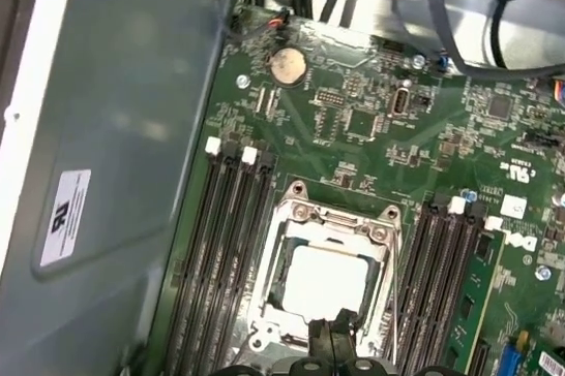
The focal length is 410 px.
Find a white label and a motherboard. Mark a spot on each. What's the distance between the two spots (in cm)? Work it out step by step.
White label: pixel (72, 186), depth ≈ 12.9 cm
Motherboard: pixel (406, 194), depth ≈ 23.7 cm
Difference across the image ≈ 13.2 cm
Depth difference = 23.7 − 12.9 = 10.8 cm
Distance = √(difference across the image² + depth difference²) = √(13.2² + 10.8²) = 17.1 cm
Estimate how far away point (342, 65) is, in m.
0.237
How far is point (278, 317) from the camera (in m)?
0.233
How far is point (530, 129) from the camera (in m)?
0.234
